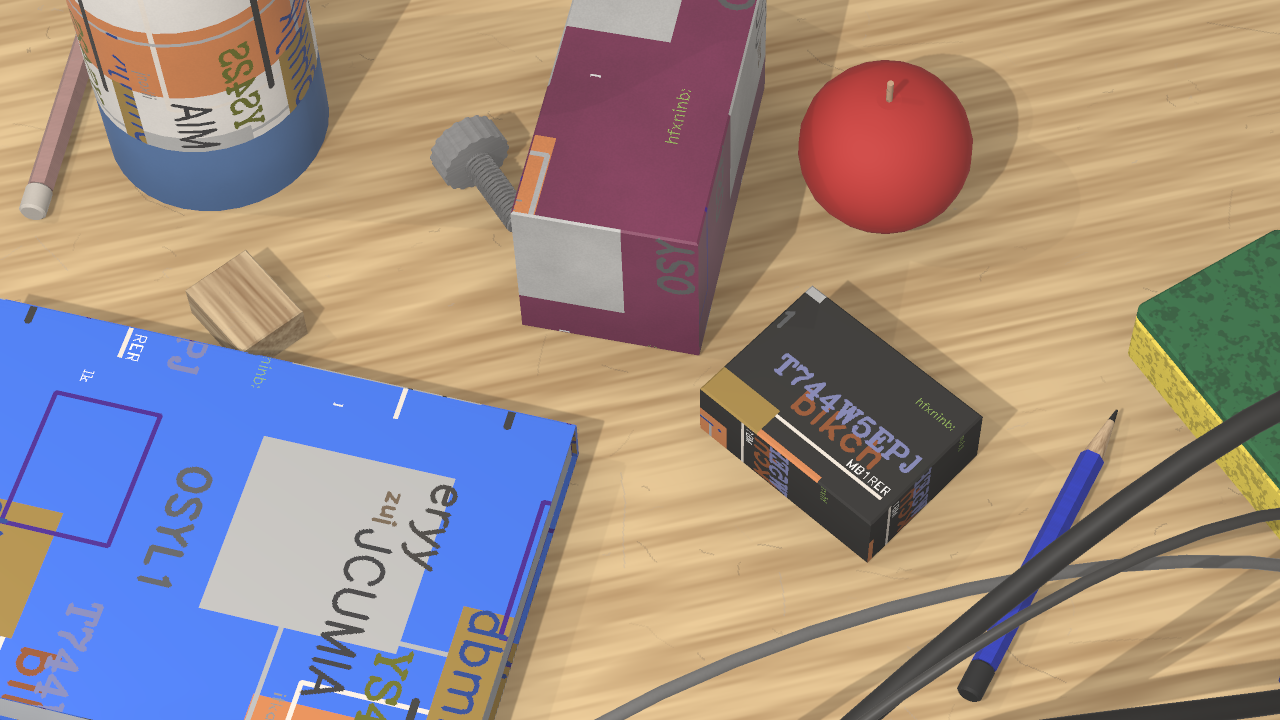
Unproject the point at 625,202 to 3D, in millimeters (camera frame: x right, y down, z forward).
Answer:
(-5, -56, 1058)

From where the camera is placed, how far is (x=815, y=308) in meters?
1.088

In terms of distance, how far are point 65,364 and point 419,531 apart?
0.152m

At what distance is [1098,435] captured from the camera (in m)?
1.083

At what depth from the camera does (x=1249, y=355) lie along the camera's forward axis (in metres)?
1.069

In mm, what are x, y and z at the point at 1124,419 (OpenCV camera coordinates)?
(180, 22, 1095)

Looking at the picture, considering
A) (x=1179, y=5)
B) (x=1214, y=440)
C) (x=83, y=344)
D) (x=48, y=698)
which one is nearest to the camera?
(x=1214, y=440)

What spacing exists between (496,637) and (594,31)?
0.232 m

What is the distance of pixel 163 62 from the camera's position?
1.070 metres

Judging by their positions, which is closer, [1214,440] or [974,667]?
[1214,440]

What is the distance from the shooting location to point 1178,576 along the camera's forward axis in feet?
3.480

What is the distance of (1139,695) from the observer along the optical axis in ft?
3.402

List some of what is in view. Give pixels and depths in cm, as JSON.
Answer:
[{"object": "box", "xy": [840, 422], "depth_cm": 106.2}]

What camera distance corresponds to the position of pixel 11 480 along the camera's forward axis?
41.99 inches

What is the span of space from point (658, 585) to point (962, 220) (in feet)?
0.644

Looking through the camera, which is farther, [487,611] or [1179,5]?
[1179,5]

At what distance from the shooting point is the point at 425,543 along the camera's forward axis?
1.049m

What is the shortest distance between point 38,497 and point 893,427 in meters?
0.309
